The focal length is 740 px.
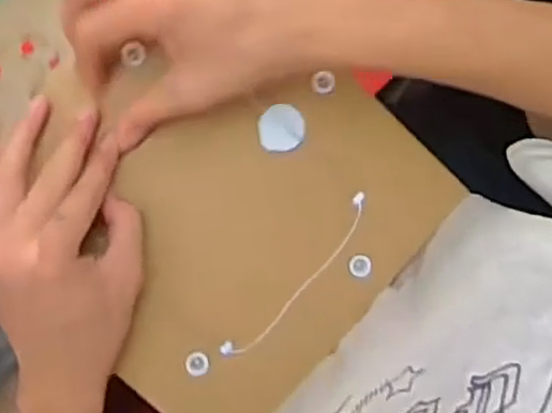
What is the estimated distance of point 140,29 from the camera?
35.7cm

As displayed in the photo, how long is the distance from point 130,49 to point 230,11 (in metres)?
0.086

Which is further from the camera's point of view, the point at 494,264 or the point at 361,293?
the point at 361,293

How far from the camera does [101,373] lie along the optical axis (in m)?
0.377

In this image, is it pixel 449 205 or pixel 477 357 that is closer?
pixel 477 357

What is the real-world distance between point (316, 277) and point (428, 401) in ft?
0.523

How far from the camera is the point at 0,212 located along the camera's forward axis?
14.81 inches

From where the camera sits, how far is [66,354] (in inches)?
14.50

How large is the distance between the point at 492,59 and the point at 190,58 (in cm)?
16.1

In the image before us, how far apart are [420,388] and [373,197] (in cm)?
16.5

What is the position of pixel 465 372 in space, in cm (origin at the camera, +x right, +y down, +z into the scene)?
(7.3, 6.4, 28.5)

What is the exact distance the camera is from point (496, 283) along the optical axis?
326 millimetres

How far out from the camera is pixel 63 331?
0.364m

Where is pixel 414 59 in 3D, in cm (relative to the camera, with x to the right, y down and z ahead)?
(7.1, -7.5, 37.9)

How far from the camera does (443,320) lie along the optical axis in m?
0.329

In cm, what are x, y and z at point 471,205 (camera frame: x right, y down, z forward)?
(11.5, 0.0, 43.6)

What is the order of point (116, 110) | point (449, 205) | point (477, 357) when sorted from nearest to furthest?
point (477, 357), point (116, 110), point (449, 205)

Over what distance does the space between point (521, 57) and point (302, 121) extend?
0.407ft

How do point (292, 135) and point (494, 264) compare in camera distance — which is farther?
point (292, 135)

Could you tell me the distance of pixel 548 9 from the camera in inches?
15.15

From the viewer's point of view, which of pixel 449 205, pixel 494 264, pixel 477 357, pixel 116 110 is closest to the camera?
pixel 477 357

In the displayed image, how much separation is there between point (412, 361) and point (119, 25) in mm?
209

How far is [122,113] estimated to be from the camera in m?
0.406
